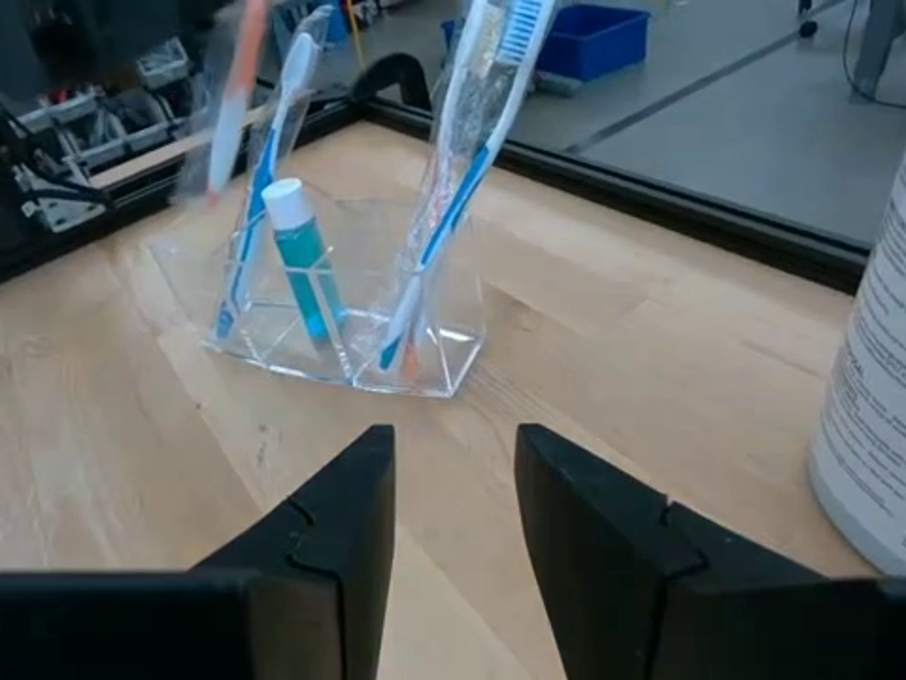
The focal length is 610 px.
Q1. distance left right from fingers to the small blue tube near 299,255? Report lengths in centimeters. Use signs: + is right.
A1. -6.4

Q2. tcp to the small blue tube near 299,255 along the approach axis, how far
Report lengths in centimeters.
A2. 23.4

